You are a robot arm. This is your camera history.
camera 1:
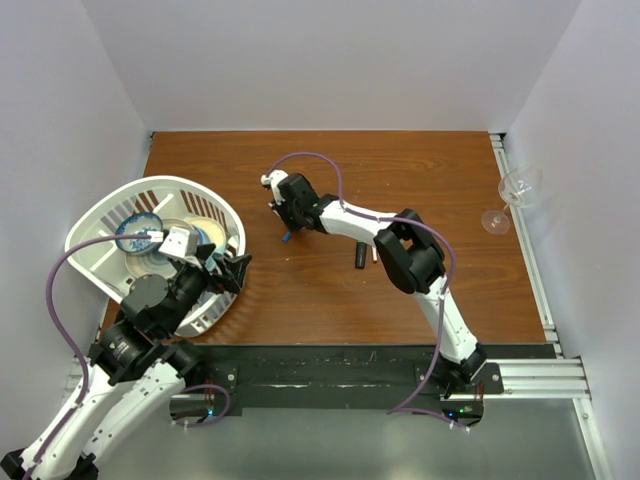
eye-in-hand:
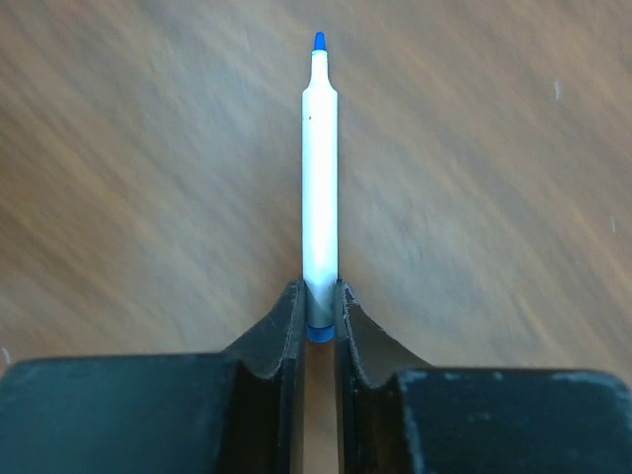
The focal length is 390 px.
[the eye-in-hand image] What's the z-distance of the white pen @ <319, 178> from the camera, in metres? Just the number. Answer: 0.139
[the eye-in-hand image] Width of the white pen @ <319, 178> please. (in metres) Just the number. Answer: 0.013
